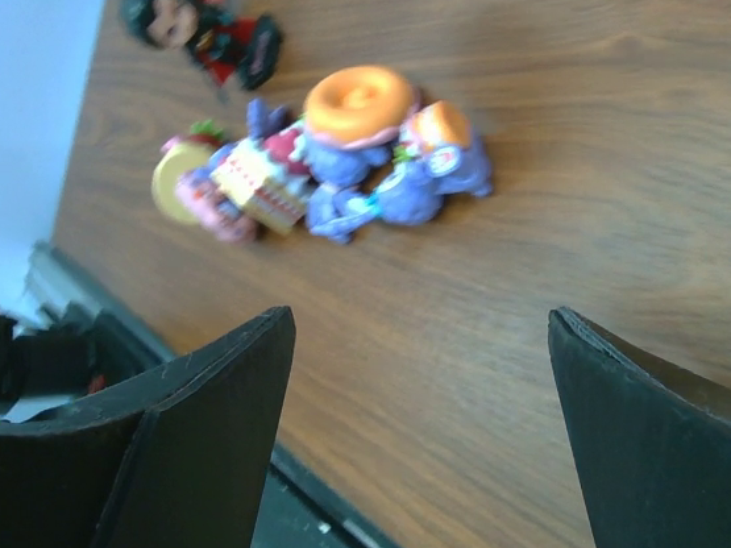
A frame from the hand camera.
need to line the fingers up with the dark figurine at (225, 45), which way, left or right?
Left
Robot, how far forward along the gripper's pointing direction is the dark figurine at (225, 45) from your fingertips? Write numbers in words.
Two hundred seventy-two millimetres
